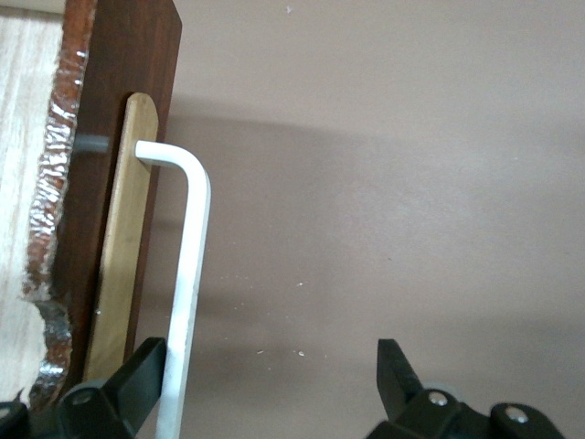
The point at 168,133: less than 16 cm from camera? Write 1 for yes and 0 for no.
0
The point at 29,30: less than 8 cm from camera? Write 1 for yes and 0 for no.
0
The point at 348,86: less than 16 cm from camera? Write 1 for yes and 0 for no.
0
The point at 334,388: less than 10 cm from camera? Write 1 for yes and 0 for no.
0
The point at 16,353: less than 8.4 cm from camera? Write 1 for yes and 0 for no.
0
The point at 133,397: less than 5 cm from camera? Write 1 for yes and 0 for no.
0
